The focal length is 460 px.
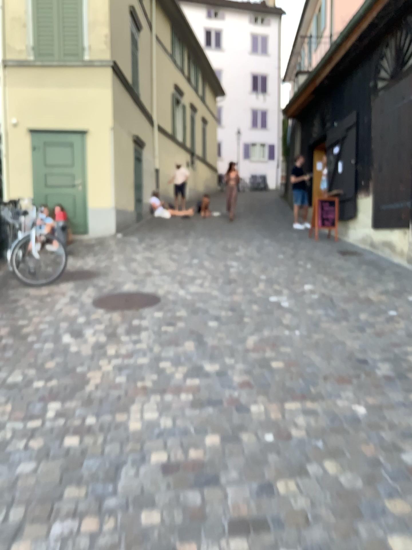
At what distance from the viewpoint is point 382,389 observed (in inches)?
119

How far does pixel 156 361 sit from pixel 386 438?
1.69 meters

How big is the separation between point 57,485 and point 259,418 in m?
1.12

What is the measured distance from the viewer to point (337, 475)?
2.14 metres

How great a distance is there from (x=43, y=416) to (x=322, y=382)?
178 centimetres

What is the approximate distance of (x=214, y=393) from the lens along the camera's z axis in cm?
294

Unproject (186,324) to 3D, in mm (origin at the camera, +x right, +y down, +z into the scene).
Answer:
(-174, 522, 4379)

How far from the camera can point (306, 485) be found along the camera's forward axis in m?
2.06

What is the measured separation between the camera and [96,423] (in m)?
2.58

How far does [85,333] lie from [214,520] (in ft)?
8.33

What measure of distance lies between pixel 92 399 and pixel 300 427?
1.26 metres

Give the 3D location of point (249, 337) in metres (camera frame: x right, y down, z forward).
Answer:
(0.38, 0.59, 4.02)

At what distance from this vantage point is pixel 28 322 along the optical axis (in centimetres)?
437

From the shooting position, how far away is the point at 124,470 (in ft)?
7.08

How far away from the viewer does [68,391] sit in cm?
298

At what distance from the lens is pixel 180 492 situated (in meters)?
2.01

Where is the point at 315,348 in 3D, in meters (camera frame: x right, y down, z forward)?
(0.89, 0.64, 3.77)
